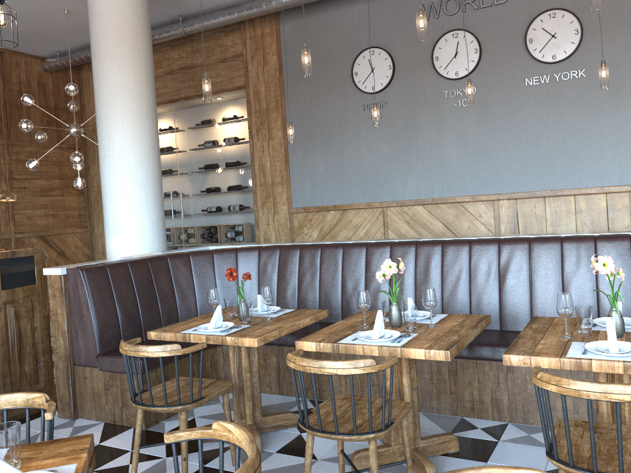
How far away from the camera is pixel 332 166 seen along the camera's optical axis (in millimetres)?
7286

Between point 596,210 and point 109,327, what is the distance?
4740mm

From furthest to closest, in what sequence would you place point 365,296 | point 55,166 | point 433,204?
point 55,166 > point 433,204 > point 365,296

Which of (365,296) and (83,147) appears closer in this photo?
(365,296)

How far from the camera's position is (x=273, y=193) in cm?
775

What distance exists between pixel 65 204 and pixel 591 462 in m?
8.73

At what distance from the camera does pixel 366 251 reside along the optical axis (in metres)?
4.73

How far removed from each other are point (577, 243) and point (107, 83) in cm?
443

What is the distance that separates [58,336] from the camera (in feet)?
14.5

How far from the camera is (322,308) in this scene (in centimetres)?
486

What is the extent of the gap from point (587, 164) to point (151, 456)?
4.87m

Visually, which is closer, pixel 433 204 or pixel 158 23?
pixel 433 204

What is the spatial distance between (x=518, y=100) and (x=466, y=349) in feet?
11.1

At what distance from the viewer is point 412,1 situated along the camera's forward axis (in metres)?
6.59

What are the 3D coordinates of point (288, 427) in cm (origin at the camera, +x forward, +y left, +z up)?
(392, 18, -128)

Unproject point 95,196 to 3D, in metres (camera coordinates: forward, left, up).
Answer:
(9.47, 3.60, 0.66)

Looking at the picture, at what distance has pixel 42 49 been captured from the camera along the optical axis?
27.8ft

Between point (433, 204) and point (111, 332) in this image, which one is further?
point (433, 204)

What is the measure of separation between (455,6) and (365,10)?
1118 mm

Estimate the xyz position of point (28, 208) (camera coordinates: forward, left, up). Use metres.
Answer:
(8.62, 4.28, 0.41)

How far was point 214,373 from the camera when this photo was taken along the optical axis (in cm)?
472

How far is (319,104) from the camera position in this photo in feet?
24.0

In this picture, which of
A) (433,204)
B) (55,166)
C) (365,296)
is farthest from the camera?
(55,166)
